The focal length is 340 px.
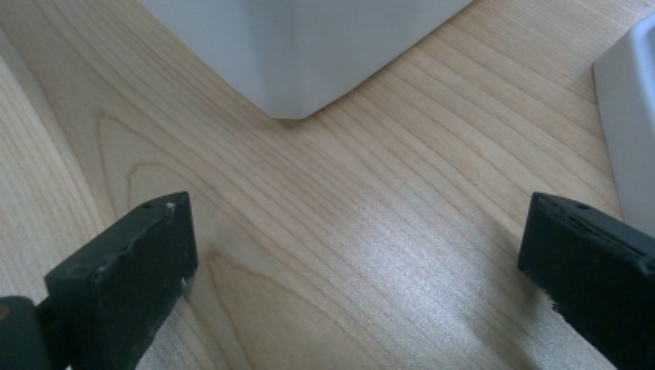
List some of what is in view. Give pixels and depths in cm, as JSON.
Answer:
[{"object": "bin", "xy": [298, 47], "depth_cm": 8.3}]

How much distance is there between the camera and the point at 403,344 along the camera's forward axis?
87 millimetres

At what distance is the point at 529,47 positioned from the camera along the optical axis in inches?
5.32

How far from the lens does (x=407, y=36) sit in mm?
119

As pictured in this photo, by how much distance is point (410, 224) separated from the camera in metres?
0.102

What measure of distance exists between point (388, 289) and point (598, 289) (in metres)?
0.047

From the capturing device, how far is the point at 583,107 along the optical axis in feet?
0.397

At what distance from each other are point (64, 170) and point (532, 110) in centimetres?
16.5

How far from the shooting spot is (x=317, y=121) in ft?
0.392

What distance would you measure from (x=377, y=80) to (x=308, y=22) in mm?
54

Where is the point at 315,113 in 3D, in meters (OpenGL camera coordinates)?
(-0.004, 0.026, -0.121)

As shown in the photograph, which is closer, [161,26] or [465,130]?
[465,130]

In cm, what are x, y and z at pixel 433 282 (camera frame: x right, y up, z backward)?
(3.0, -2.7, -9.4)

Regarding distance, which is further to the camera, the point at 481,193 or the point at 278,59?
the point at 481,193

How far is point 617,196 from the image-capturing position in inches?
4.14

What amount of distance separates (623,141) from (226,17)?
0.414 feet

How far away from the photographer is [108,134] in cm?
11.8

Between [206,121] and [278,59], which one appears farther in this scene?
[206,121]
